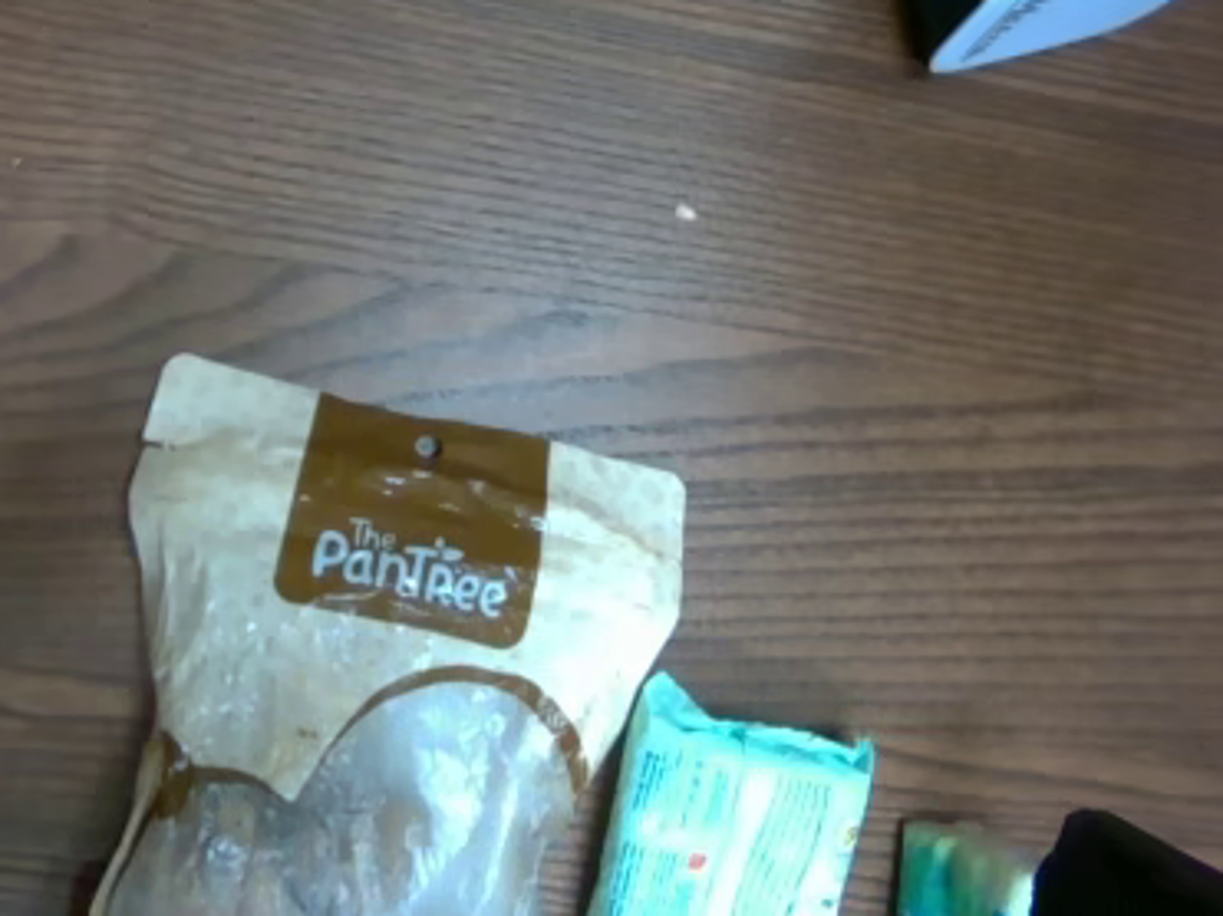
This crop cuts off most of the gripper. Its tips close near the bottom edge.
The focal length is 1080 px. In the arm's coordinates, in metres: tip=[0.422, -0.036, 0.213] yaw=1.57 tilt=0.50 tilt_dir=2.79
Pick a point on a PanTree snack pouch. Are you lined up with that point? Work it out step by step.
PanTree snack pouch: at (417, 571)
Going straight down, the gripper lands at: (332, 629)
Error right in the picture ≈ 0.023 m
Error up in the picture ≈ 0.015 m
Picture right, in the arm's axes = (cos(yaw), sin(yaw)) = (cos(1.57), sin(1.57)) = (0.001, 1.000)
Picture up, in the arm's axes = (-sin(yaw), cos(yaw)) = (-1.000, 0.001)
Move = error right · picture right + error up · picture up = 0.023 · (0.001, 1.000) + 0.015 · (-1.000, 0.001) = (-0.015, 0.023) m
Target = tip + move = (0.422, -0.036) + (-0.015, 0.023) = (0.407, -0.013) m
Length of the move = √((-0.015)² + 0.023²) = 0.027 m
Lined up (within 0.02 m)? 0.027 ≥ 0.02, so no
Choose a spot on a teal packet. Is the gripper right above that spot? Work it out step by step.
Teal packet: at (740, 808)
Going straight down, the gripper lands at: (332, 629)
Error right in the picture ≈ 0.116 m
Error up in the picture ≈ -0.053 m
Picture right, in the arm's axes = (cos(yaw), sin(yaw)) = (cos(1.57), sin(1.57)) = (0.001, 1.000)
Picture up, in the arm's axes = (-sin(yaw), cos(yaw)) = (-1.000, 0.001)
Move = error right · picture right + error up · picture up = 0.116 · (0.001, 1.000) + (-0.053) · (-1.000, 0.001) = (0.053, 0.116) m
Target = tip + move = (0.422, -0.036) + (0.053, 0.116) = (0.475, 0.080) m
Length of the move = √(0.053² + 0.116²) = 0.128 m
Lined up (within 0.02 m)? 0.128 ≥ 0.02, so no
